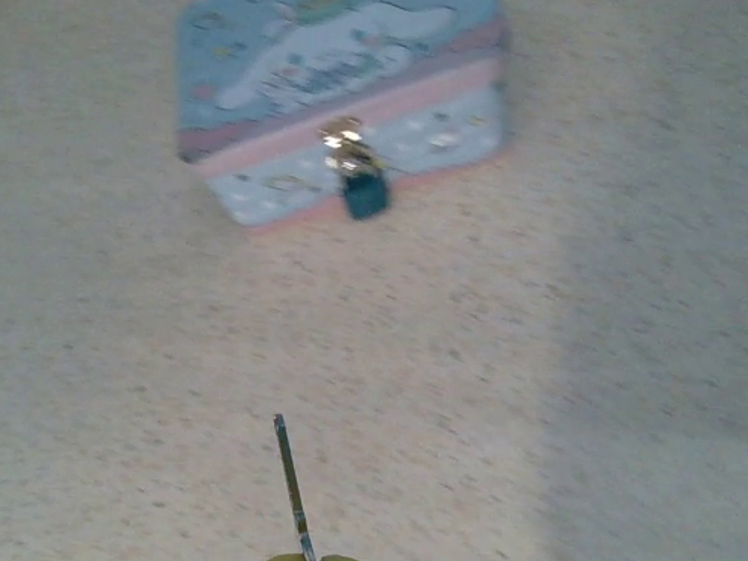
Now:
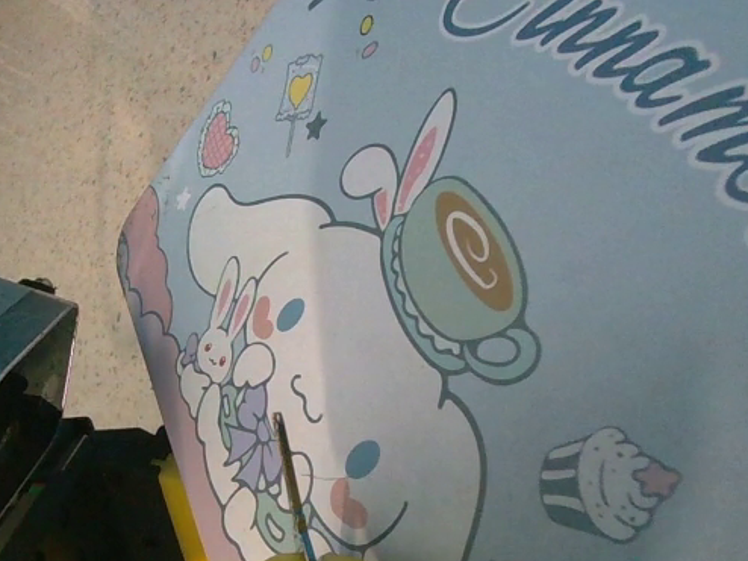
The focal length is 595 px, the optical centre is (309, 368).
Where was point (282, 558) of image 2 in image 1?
on the gripper
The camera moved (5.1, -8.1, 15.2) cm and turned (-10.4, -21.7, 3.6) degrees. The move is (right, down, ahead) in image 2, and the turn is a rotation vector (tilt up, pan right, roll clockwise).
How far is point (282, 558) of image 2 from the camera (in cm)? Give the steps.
Match in image 1: it moves with the camera, so can't triangulate
Depth by eye ≈ 8.9 cm
